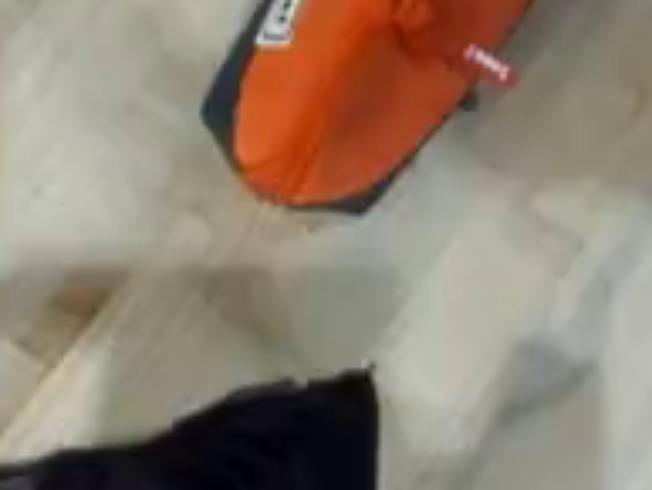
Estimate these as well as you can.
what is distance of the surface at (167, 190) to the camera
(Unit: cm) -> 48.2 cm
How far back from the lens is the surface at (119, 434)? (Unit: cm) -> 46.9 cm
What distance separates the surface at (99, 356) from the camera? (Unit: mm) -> 472 mm
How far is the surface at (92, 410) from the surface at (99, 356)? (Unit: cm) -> 2.1 cm
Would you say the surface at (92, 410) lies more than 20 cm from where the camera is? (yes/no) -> yes
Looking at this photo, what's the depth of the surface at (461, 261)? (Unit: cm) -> 49.4 cm
